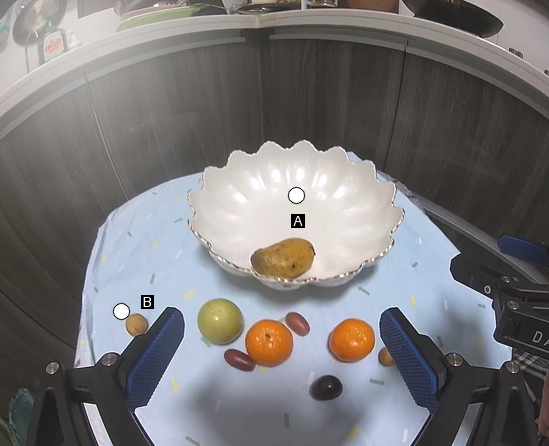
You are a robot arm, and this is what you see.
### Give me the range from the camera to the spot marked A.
Roughly 393 mm.

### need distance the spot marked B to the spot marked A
Roughly 318 mm.

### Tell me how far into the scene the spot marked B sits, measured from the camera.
Roughly 244 mm.

